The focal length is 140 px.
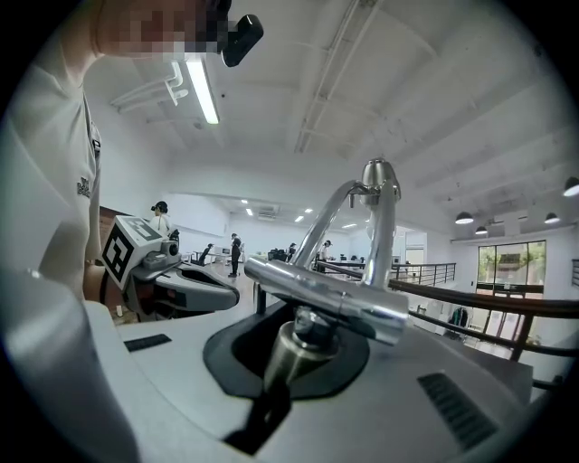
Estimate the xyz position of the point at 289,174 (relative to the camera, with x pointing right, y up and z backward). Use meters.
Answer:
(-0.027, 1.219, -2.896)

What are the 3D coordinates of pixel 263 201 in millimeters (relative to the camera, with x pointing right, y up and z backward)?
(-580, 607, -2813)

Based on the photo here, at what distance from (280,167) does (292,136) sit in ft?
2.380

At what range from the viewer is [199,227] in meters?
4.402

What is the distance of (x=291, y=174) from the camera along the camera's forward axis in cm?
290.4

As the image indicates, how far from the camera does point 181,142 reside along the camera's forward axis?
2297 millimetres

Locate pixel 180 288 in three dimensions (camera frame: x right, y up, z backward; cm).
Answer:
(-12.6, -6.6, -12.3)

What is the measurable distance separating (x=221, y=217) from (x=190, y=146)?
11.236 feet

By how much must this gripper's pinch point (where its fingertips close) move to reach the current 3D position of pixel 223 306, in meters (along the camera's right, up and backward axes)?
(-0.077, -0.041, -0.039)

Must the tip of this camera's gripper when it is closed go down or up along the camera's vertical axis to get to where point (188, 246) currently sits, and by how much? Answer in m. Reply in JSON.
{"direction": "down", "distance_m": 0.496}

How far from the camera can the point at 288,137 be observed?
2.509 metres

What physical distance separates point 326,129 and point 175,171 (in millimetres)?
3482

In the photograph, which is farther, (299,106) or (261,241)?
(261,241)

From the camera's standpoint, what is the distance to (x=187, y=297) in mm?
125

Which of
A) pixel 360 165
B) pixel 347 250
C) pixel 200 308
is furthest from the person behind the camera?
pixel 347 250

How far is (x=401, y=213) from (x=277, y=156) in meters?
3.882

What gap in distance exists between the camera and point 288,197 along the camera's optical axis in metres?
2.868

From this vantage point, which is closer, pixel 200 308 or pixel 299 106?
pixel 200 308

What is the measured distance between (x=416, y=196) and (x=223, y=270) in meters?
7.731

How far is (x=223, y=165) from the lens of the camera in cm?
265.0

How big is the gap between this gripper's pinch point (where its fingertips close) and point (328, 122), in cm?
305.0

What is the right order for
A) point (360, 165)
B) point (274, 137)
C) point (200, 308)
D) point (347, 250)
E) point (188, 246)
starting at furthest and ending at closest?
point (347, 250) → point (188, 246) → point (360, 165) → point (274, 137) → point (200, 308)

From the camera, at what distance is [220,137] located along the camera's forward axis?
2.326 meters

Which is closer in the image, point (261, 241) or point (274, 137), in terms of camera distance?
point (274, 137)

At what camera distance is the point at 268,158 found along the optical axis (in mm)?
2820

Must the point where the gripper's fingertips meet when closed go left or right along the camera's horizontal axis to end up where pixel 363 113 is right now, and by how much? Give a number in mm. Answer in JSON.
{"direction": "right", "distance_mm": 1303}

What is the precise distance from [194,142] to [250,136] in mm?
1348
